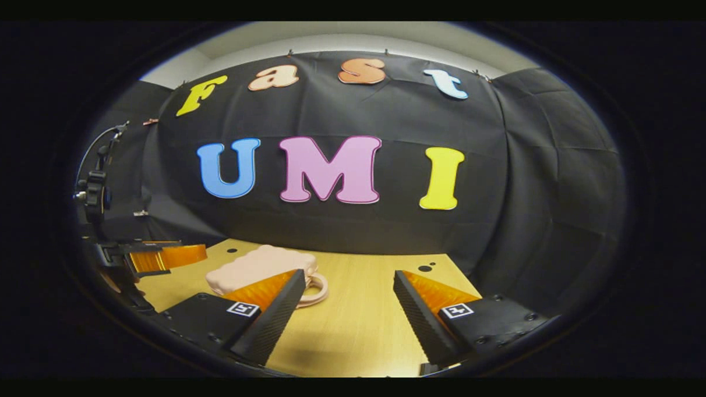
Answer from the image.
In this picture, how far from the camera is the spot at x=425, y=230? Answer: 26.8in
The wooden tabletop @ x=359, y=322 is how far from the camera? Answer: 13.5in
Range to the spot at x=287, y=89? Answer: 20.5in
How far back from the lens is the spot at x=415, y=183? Answer: 24.5in
